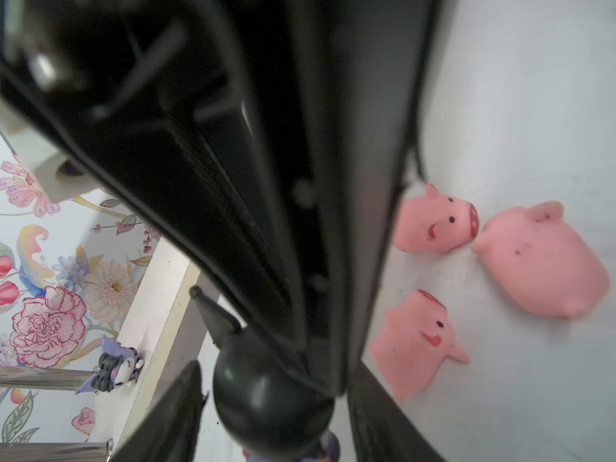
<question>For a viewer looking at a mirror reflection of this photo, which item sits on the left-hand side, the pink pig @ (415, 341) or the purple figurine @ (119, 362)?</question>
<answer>The pink pig</answer>
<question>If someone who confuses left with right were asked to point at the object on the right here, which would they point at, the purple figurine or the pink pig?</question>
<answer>The purple figurine</answer>
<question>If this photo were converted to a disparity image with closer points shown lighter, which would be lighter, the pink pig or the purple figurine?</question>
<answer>The pink pig</answer>
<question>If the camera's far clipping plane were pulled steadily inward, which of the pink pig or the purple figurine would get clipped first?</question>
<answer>The purple figurine</answer>
